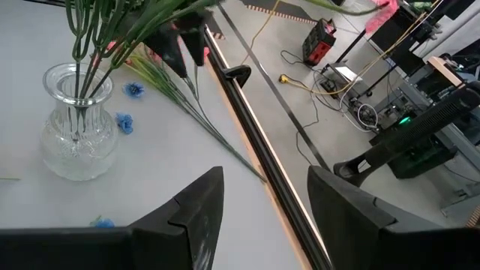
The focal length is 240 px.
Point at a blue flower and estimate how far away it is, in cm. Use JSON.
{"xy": [133, 90], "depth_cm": 39.3}
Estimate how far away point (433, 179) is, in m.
2.70
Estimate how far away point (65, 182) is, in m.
0.27
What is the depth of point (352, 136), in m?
2.47
